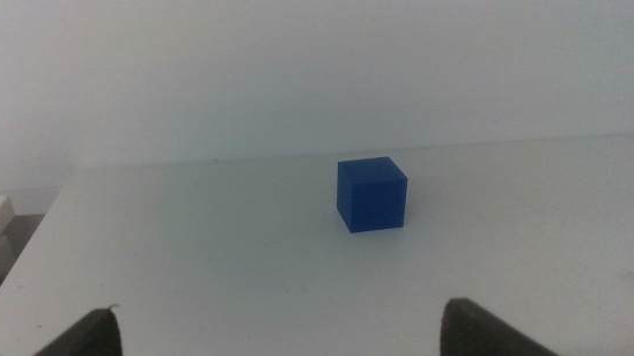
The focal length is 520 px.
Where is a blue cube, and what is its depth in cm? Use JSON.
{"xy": [373, 180], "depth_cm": 45.4}
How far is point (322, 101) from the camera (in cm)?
60.0
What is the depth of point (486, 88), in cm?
60.5
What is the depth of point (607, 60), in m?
0.596
